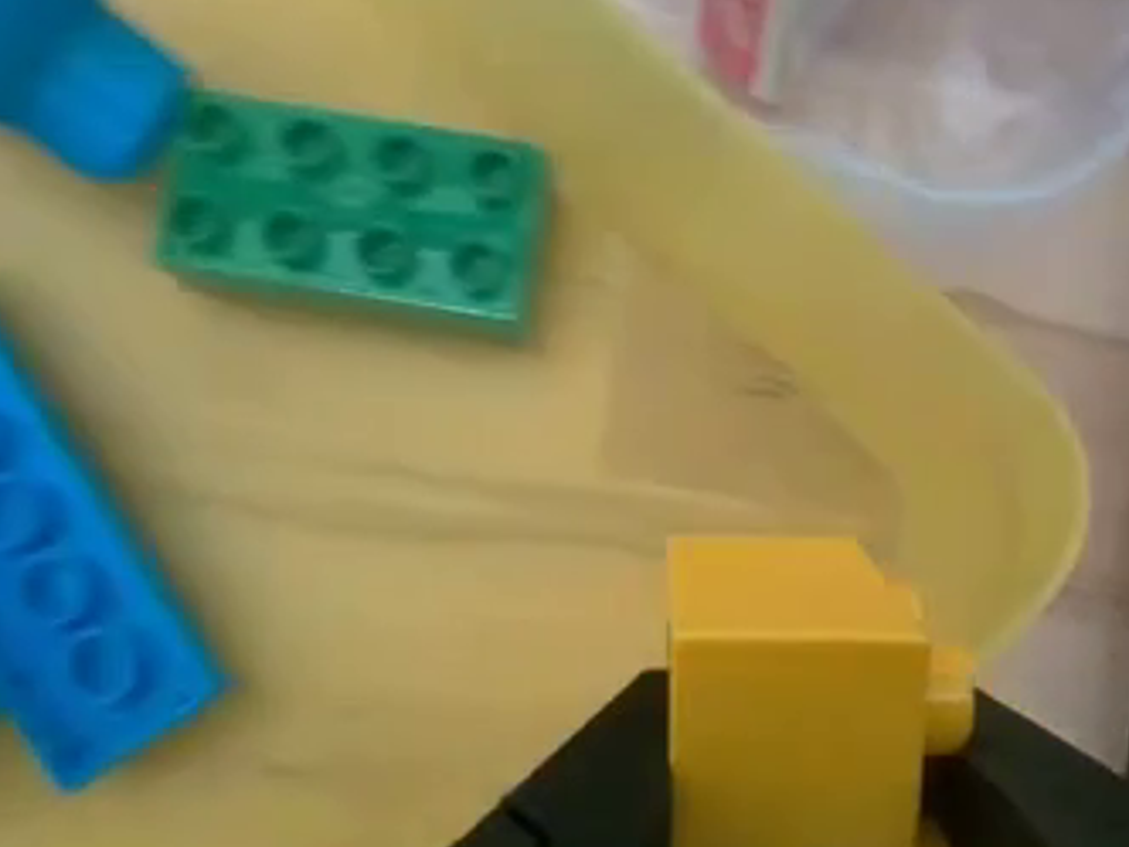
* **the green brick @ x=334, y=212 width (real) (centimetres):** 3
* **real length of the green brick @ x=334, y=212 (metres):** 0.06
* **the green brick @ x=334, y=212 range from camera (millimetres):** 189
